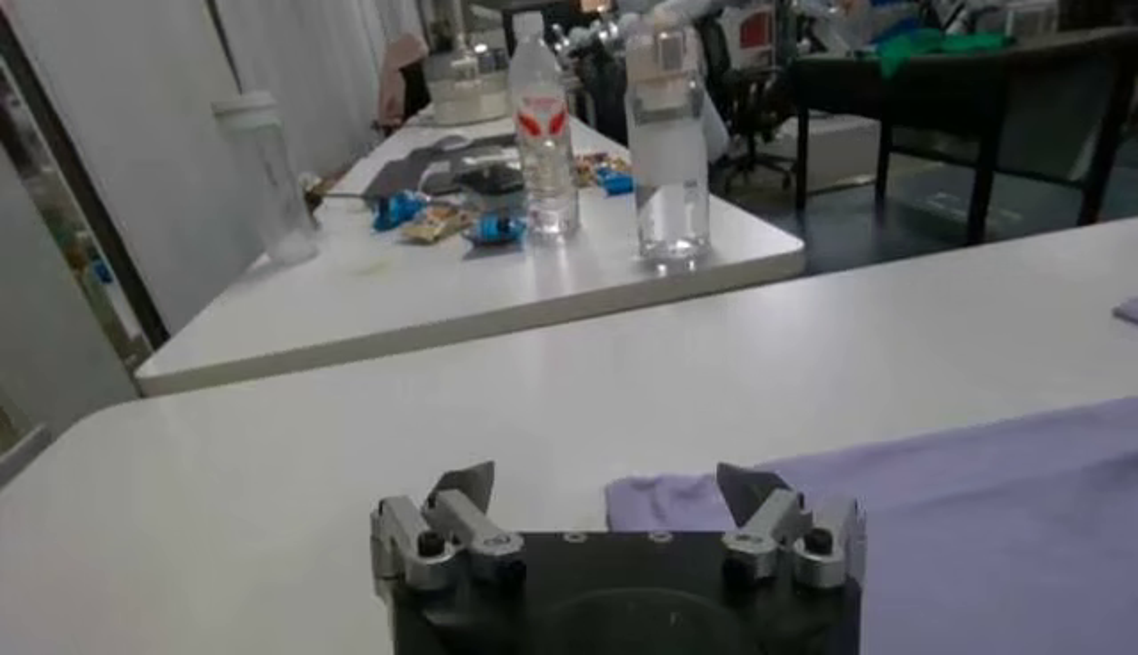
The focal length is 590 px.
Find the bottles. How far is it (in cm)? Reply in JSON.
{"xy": [665, 132], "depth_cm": 49.6}
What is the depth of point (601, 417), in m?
0.338
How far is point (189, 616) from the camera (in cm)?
24.8
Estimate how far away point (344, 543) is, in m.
0.275
